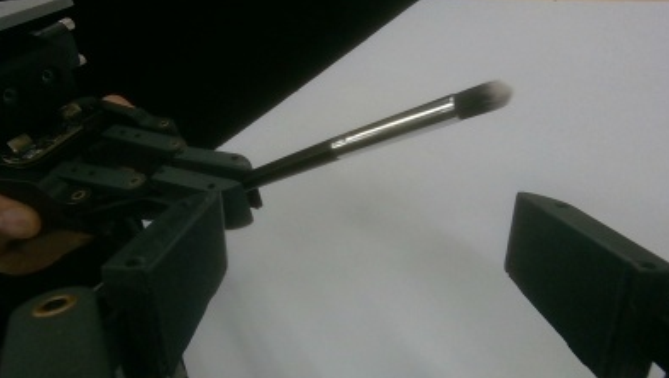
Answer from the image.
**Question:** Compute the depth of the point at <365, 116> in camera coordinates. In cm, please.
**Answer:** roughly 38.5cm

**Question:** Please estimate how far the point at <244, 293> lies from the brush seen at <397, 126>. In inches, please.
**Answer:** roughly 8.6in

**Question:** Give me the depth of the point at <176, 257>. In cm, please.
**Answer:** roughly 7.4cm

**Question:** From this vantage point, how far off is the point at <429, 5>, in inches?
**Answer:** roughly 19.8in

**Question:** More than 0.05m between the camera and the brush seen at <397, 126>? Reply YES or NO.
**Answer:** YES

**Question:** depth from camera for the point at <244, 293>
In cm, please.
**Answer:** roughly 28.7cm

